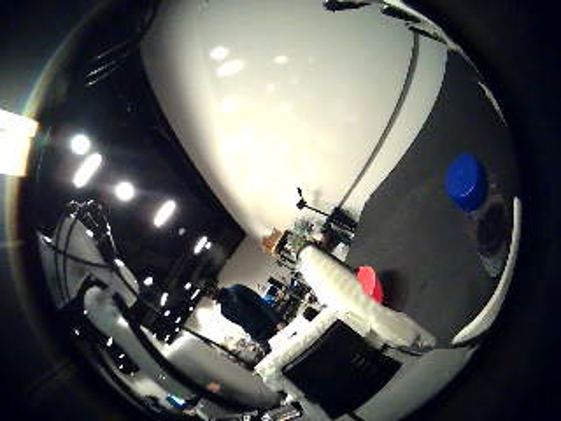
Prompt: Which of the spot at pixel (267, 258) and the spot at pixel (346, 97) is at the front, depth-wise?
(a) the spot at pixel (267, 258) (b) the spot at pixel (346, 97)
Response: b

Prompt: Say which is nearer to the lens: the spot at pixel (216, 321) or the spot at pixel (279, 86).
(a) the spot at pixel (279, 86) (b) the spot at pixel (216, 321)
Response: a

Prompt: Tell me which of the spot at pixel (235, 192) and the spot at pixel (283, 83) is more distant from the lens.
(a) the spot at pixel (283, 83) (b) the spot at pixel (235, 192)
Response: b

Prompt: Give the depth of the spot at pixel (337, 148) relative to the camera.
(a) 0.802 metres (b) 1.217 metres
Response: a

